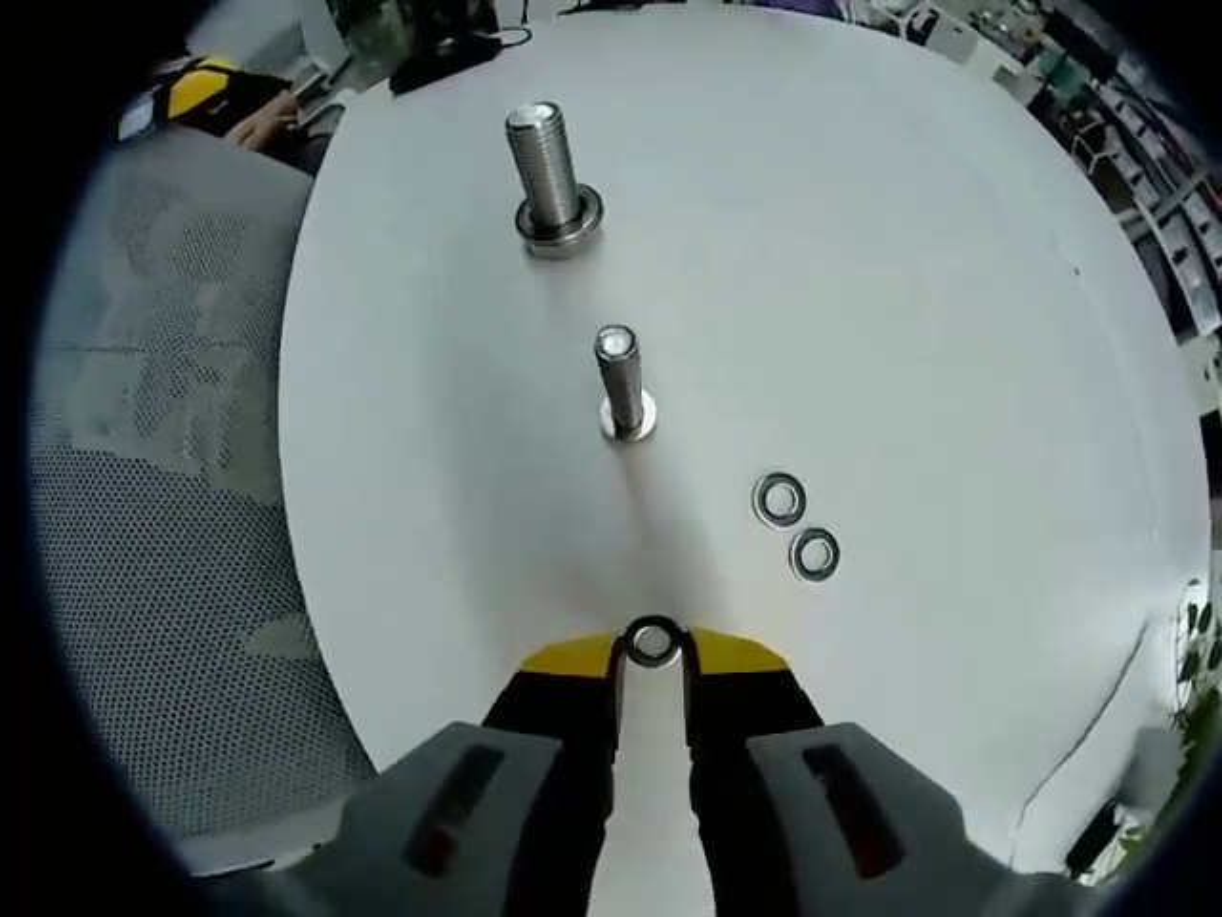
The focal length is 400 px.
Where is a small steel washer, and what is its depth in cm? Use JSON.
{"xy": [778, 478], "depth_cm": 13.5}
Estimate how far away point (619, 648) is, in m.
0.10
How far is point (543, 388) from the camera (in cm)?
14.4
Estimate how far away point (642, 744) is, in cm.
11.9
